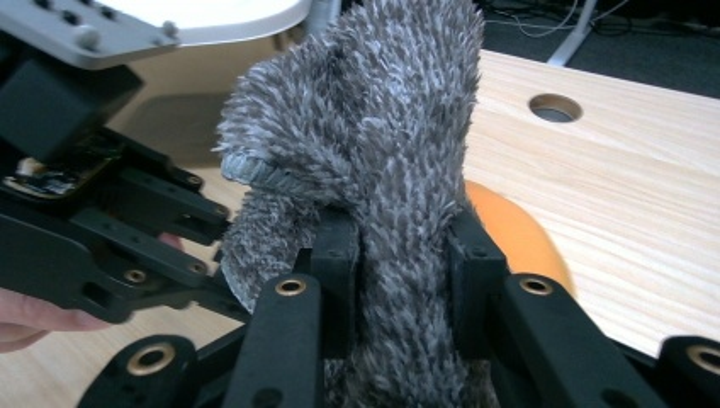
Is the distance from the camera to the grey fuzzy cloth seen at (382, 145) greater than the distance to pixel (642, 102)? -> No.
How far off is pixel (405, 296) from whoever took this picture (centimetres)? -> 7.9cm.
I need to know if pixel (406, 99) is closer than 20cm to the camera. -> Yes.
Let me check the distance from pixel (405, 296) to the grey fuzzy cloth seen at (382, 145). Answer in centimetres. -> 3.4cm.
